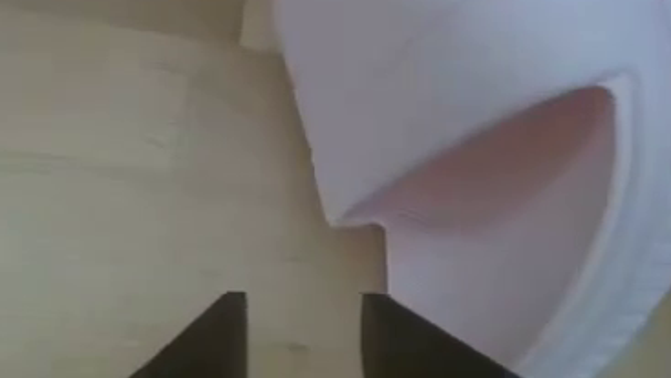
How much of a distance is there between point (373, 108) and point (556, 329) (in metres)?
0.067

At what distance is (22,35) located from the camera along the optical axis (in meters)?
0.186

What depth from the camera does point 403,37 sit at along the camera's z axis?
0.467 ft

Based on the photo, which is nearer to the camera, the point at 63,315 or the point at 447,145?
the point at 447,145

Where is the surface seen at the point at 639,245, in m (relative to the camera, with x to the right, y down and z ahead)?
(0.062, 0.012, 0.131)

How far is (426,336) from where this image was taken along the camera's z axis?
83mm

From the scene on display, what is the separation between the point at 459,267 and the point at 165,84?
11.0 centimetres

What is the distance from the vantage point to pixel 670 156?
0.131m

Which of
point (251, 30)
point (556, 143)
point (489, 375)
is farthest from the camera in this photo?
point (251, 30)

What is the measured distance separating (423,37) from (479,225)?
49 millimetres

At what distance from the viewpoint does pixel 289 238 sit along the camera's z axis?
7.57 inches

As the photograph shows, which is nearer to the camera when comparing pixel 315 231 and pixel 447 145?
pixel 447 145

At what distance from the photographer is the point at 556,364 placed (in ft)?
0.463

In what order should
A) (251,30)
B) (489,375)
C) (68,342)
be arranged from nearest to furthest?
(489,375) → (68,342) → (251,30)

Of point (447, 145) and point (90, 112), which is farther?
point (90, 112)

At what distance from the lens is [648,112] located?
0.126 m

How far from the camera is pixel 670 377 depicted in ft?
0.729

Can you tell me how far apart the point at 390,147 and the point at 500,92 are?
0.108 ft

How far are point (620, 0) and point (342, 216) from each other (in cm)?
8.6

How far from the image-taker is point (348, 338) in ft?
0.620

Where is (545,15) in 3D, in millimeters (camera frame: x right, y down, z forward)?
(41, -34, 125)

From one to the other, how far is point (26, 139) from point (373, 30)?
0.114 metres

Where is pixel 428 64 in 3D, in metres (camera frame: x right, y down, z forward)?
(0.020, -0.028, 0.138)
